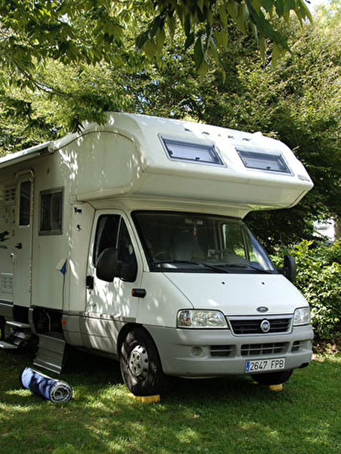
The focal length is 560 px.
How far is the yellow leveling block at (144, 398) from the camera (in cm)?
615.2
